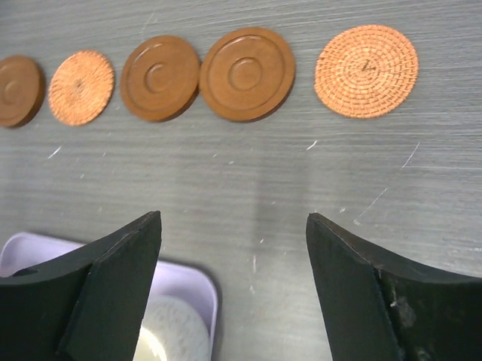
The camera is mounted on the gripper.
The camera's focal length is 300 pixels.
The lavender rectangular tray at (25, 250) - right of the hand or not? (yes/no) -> no
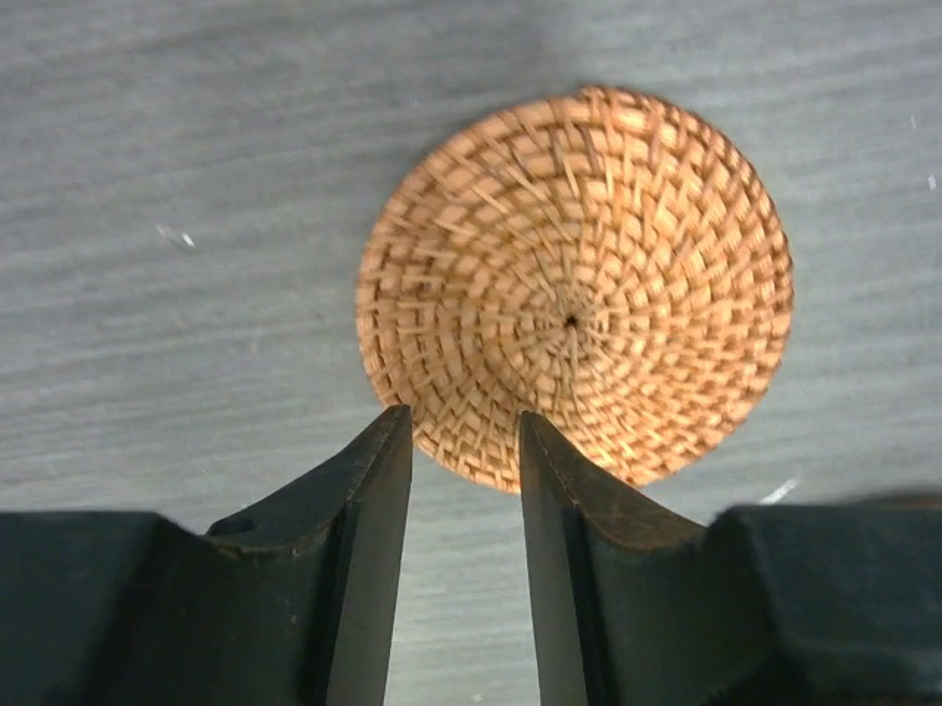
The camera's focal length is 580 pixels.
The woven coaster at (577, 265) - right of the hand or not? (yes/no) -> yes
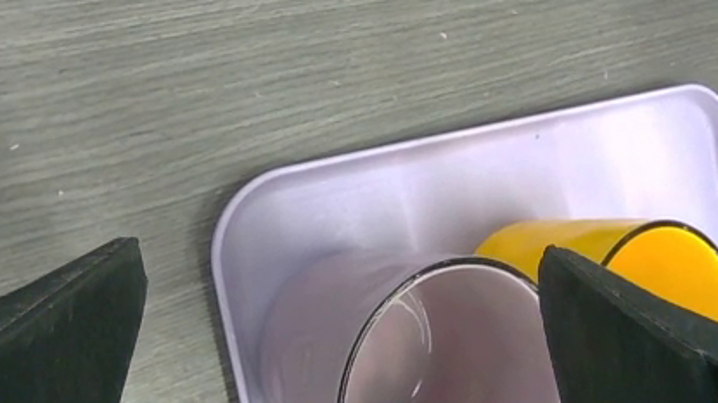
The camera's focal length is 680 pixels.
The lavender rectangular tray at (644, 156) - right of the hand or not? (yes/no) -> yes
